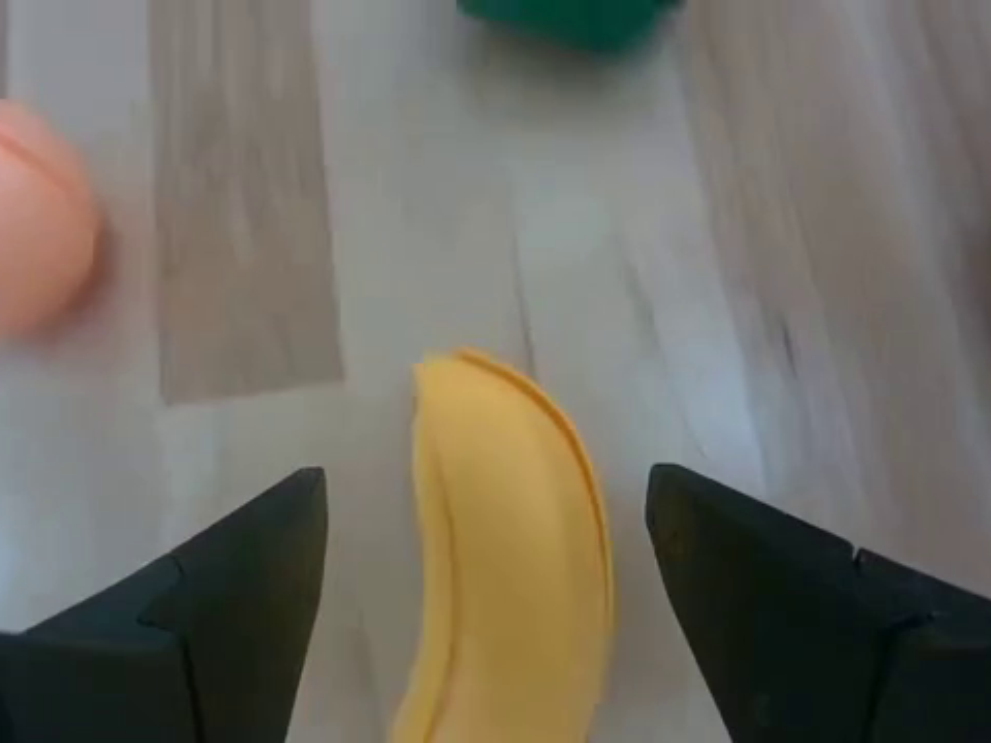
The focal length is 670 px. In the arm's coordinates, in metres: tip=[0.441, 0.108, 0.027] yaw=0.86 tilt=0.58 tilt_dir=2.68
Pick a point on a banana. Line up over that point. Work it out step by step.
Banana: at (513, 651)
Spot straight below the gripper: (494, 491)
Offset right in the image ~ 0.003 m
Offset up in the image ~ -0.026 m
Image right, in the arm's axes = (cos(yaw), sin(yaw)) = (cos(0.86), sin(0.86)) = (0.652, 0.758)
Image up, in the arm's axes = (-sin(yaw), cos(yaw)) = (-0.758, 0.652)
Move = offset right * image right + offset up * image up = 0.003 * (0.652, 0.758) + (-0.026) * (-0.758, 0.652) = (0.022, -0.015) m
New position = tip + move = (0.441, 0.108) + (0.022, -0.015) = (0.463, 0.093) m
Distance to move = sqrt(0.022**2 + (-0.015)**2) = 0.027 m
Lined up before the move (within 0.02 m)? 0.027 >= 0.02, so no
